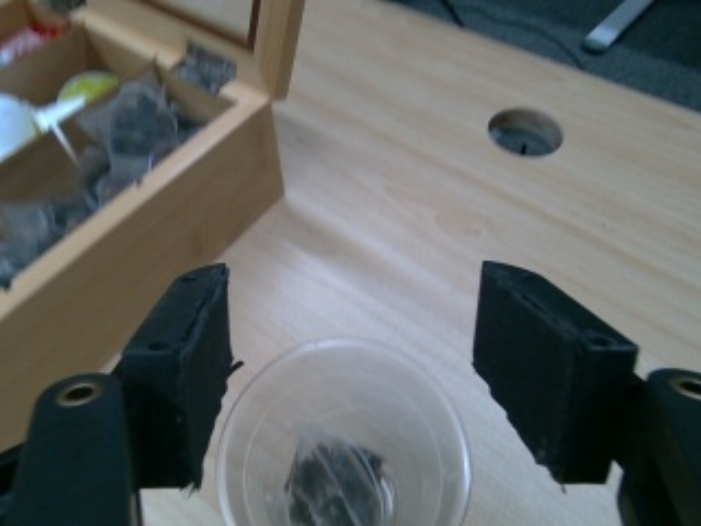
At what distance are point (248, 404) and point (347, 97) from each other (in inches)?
10.90

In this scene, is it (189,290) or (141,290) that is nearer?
(189,290)

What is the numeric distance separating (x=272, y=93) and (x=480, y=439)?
0.20m

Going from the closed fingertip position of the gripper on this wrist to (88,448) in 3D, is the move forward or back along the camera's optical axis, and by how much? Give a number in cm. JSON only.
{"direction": "back", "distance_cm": 6.0}

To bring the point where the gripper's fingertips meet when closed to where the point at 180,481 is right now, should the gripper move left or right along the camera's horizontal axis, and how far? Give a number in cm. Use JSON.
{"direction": "left", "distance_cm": 2.5}

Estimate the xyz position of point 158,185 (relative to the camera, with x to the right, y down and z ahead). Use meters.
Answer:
(-0.087, -0.035, 0.210)

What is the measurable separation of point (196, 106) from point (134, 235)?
9.2cm

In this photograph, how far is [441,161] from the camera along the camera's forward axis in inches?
12.73

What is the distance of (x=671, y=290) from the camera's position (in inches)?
10.63

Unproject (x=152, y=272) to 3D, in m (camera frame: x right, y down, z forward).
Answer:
(-0.101, 0.005, 0.235)

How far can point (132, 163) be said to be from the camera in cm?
24.2

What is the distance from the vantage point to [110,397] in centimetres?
6.1

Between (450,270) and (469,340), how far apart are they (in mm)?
43

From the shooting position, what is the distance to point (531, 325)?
8.3 centimetres

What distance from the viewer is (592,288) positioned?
0.27 metres

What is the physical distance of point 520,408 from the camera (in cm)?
8.7

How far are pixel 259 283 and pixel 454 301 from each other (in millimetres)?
108

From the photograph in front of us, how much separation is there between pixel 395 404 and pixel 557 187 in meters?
0.21

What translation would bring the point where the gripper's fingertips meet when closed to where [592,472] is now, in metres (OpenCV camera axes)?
(0.038, 0.026, -0.036)

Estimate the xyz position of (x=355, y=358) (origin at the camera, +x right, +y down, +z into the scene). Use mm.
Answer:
(1, 30, 151)

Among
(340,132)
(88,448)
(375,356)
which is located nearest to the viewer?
(88,448)

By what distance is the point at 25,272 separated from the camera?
0.18 metres

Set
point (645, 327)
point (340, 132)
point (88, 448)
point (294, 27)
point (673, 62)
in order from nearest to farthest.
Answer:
point (88, 448) < point (294, 27) < point (645, 327) < point (340, 132) < point (673, 62)

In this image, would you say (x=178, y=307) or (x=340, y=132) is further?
(x=340, y=132)

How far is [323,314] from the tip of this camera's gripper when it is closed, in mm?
149

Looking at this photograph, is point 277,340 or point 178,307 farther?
point 277,340

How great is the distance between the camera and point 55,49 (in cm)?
27.7
